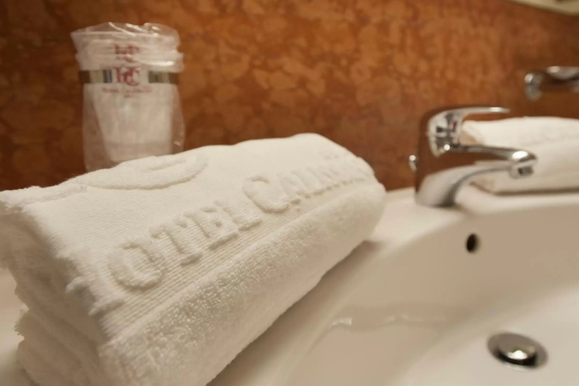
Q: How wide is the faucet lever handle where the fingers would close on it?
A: ~41 millimetres
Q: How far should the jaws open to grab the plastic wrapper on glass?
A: ~74 millimetres
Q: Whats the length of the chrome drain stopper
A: ~61 millimetres
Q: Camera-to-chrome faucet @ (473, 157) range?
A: ~507 millimetres
